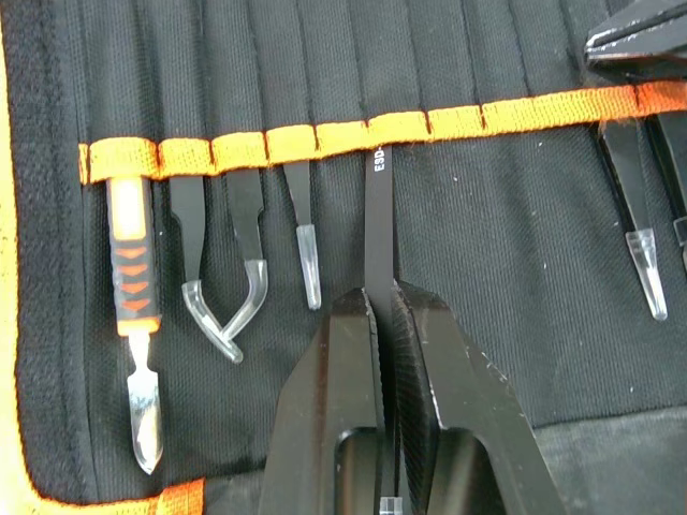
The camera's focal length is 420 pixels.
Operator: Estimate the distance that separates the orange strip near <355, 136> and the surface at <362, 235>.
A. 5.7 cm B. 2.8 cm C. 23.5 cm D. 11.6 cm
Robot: B
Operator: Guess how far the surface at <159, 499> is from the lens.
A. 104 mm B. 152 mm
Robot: A
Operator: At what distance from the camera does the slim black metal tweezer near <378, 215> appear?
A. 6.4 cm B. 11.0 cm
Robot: B
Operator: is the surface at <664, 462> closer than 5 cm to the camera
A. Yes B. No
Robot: B
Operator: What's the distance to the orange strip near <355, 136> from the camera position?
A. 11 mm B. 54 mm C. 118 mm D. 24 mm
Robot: C
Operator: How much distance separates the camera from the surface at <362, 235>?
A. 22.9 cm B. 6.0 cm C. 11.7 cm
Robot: C
